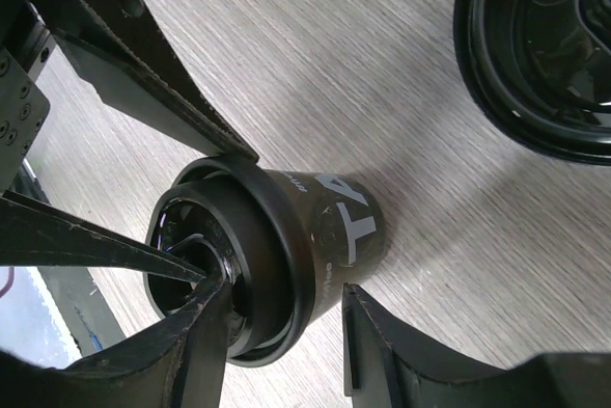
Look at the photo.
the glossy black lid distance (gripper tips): 0.110 metres
